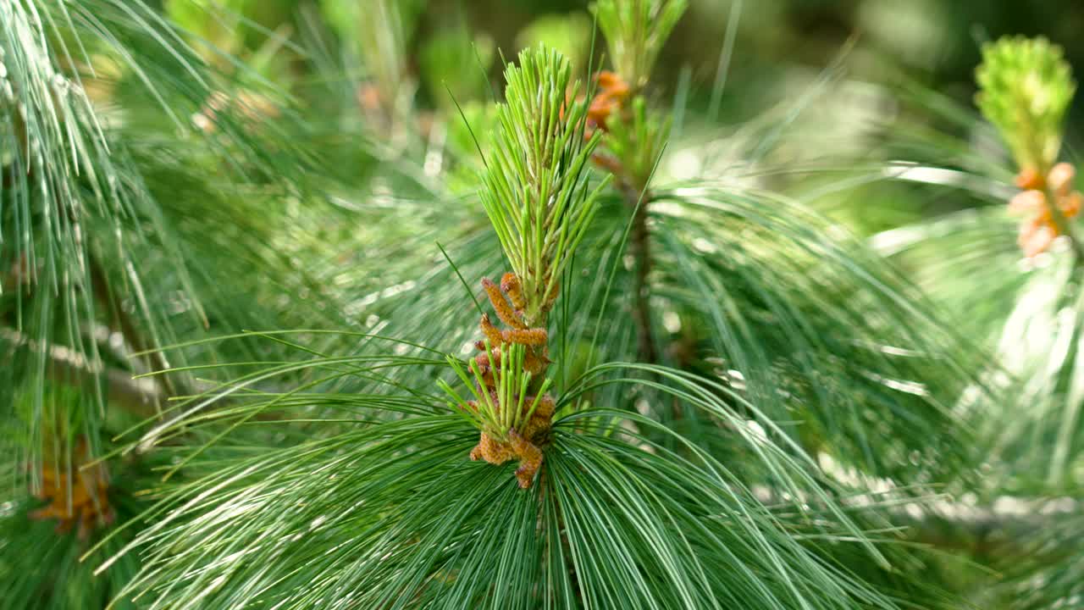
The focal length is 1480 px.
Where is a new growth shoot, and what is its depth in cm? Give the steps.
Pixel: (534, 252)
Endpoints: (522, 486), (550, 50)
Size in pixels = sqrt((550 - 522)**2 + (486 - 50)**2) = 437 px
Actual size ~ 11.5 cm
Distance = focal length * actual size / size in pixels = 1480 * 11.5 / 437 = 38.9 cm
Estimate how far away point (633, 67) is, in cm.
53.2
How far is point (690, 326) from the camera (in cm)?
54.1
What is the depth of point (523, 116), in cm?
38.3
